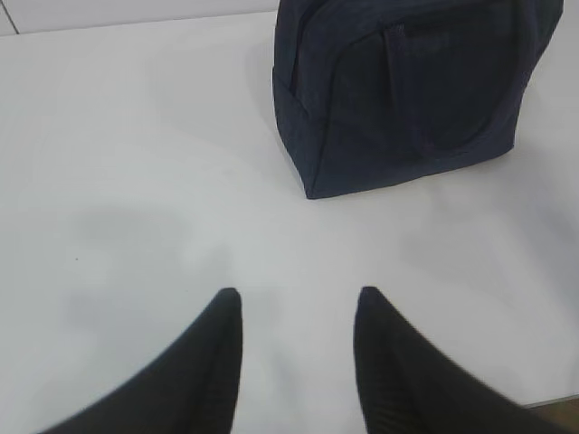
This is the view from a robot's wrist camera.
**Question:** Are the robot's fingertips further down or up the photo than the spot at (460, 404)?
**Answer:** Up.

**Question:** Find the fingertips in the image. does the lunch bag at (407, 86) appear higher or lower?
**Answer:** Higher.

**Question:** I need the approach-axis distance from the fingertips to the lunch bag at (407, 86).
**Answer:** Approximately 25.6 centimeters.

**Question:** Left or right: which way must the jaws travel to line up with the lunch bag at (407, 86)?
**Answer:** Right.

